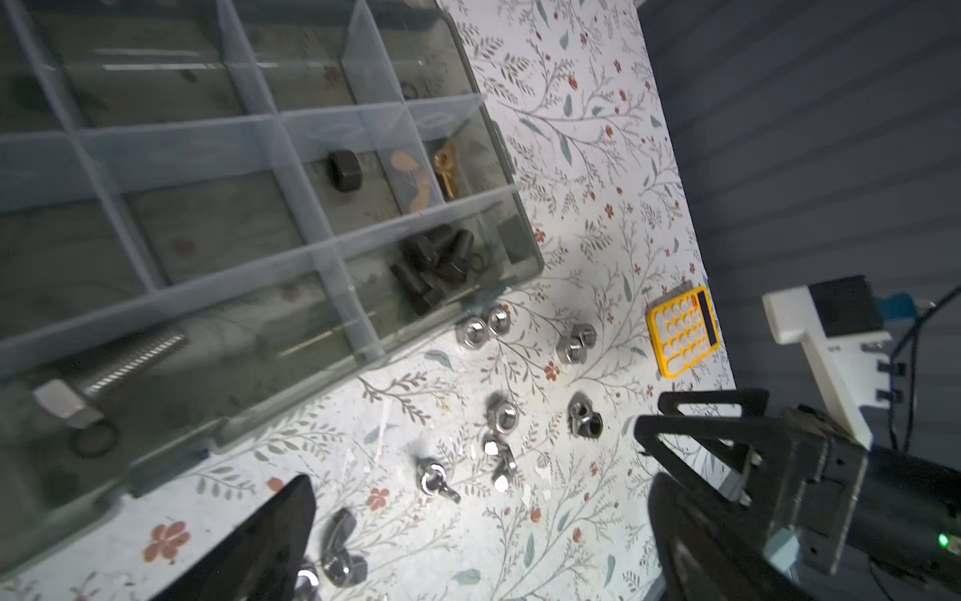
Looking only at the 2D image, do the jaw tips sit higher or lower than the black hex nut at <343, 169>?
lower

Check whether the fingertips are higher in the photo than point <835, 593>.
yes

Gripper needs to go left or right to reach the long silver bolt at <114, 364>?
left

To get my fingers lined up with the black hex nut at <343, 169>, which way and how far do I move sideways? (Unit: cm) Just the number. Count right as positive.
-8.5

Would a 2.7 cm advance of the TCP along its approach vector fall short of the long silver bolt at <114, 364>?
yes

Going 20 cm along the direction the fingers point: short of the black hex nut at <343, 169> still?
no

